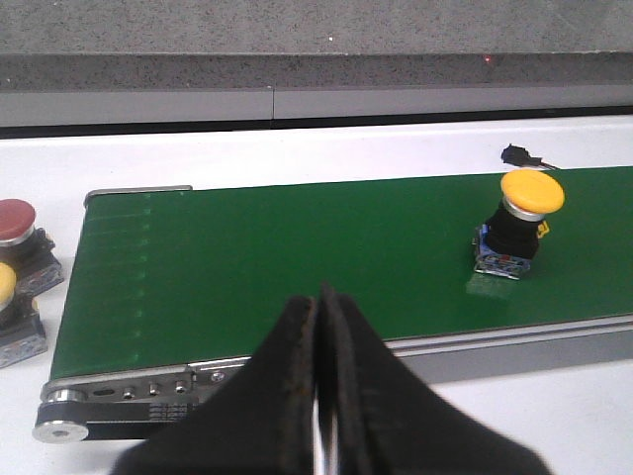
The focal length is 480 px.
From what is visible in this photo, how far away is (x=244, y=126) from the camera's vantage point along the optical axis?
0.560 m

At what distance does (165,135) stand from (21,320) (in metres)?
0.263

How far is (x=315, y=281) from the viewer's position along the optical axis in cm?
33.3

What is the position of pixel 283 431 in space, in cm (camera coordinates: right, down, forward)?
(-0.4, 2.8, 6.3)

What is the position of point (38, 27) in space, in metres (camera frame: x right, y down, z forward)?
(-0.278, -0.188, 0.487)

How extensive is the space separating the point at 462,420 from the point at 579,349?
1.123 feet

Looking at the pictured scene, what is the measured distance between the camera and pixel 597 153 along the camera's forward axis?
0.575 metres

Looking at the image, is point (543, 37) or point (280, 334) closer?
point (280, 334)

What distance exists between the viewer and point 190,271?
33.0cm

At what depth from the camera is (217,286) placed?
1.060ft

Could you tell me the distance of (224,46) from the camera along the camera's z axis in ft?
1.615

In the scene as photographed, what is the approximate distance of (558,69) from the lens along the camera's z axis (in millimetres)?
560

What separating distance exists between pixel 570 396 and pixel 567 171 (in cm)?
18.9

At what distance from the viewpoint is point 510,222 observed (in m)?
0.322

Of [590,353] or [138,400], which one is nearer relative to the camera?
[138,400]

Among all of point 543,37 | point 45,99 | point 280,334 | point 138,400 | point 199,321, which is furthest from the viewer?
point 543,37

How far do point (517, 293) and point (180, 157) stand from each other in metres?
0.352

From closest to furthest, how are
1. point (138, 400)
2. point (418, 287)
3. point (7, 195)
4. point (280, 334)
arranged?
1. point (280, 334)
2. point (138, 400)
3. point (418, 287)
4. point (7, 195)

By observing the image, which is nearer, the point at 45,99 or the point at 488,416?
the point at 488,416

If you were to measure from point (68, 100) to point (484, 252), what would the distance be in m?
0.429

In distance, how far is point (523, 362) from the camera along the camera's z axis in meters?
0.355

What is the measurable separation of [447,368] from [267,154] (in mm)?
292

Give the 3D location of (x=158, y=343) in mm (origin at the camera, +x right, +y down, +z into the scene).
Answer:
(-95, 77, 291)
